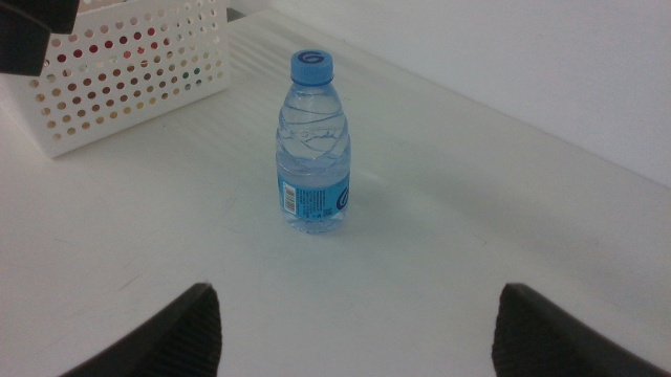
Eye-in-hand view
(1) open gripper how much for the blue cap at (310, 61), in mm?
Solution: 29
